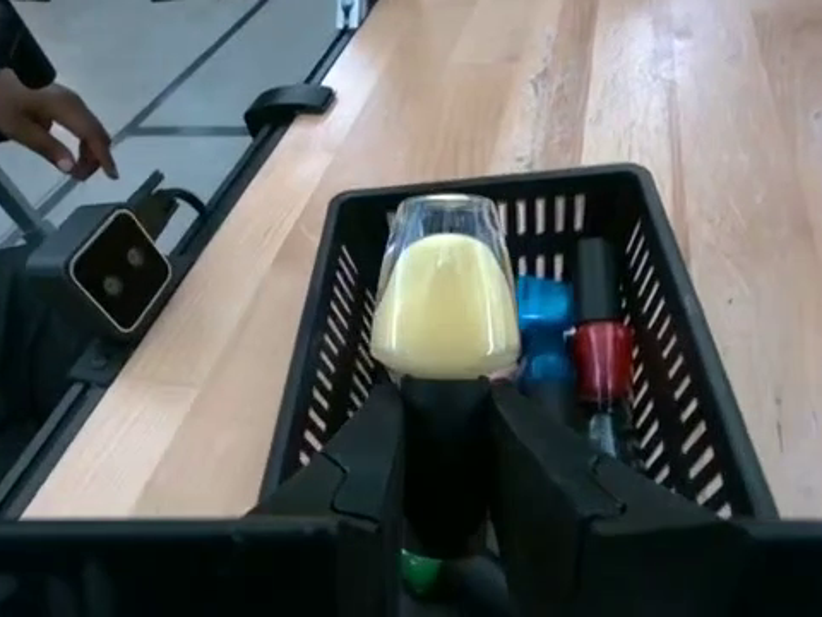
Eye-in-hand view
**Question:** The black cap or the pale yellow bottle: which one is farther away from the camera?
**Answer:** black cap

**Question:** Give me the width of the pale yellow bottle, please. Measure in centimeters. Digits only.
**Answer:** 2.5

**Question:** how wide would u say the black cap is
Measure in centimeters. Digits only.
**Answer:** 1.4

